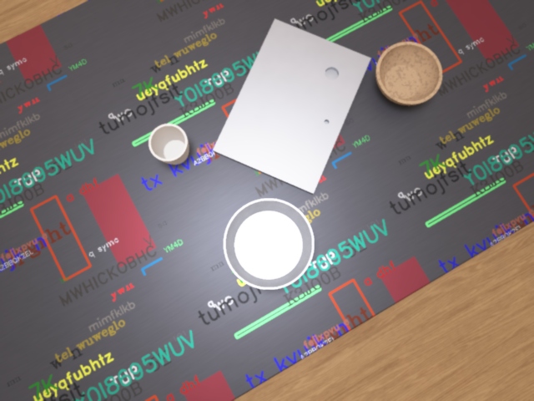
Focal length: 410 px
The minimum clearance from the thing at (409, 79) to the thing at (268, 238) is 20.2cm.
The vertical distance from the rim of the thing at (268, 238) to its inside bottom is 4.7cm.
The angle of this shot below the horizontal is 82 degrees.
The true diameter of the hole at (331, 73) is 2.0cm.
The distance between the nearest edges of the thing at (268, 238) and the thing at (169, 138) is 10.3cm.
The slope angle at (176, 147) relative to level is 0 degrees.
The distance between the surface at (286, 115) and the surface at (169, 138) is 16.5cm.
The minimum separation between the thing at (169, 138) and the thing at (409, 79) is 26.8cm.
